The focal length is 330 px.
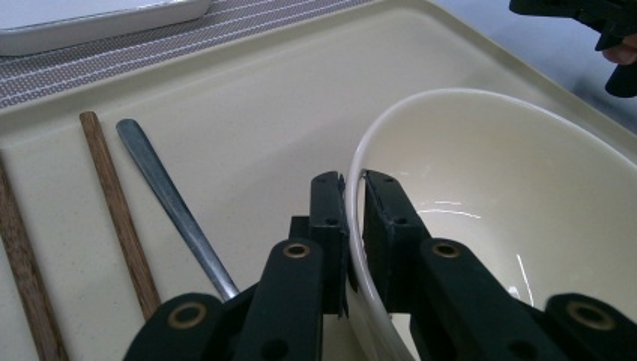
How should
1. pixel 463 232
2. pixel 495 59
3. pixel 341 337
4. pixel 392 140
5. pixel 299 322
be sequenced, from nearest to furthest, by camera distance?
pixel 299 322, pixel 341 337, pixel 392 140, pixel 463 232, pixel 495 59

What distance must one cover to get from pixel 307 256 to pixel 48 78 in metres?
0.182

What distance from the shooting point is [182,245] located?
133 mm

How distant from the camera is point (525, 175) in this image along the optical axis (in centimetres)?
16.4

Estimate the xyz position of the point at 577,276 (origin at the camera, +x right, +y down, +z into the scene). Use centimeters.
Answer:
(11.4, 4.2, 14.3)

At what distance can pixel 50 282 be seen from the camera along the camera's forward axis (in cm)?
11.5

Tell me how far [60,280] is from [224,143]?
8.7 cm

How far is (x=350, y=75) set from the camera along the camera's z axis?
0.728 ft

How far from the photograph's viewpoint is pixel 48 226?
12.5 cm

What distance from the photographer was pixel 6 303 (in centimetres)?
10.9

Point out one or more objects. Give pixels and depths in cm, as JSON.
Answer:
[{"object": "bowl", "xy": [487, 187], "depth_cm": 17.1}, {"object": "metal spoon handle", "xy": [164, 196], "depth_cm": 14.2}]

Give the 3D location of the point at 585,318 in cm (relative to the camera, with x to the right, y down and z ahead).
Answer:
(4.5, 2.3, 5.5)

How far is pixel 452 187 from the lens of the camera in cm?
17.3

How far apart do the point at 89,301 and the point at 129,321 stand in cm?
1.6

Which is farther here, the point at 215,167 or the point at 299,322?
the point at 215,167

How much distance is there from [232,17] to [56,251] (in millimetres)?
187

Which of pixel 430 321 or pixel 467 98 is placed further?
pixel 467 98

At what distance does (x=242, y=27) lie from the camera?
0.754 feet
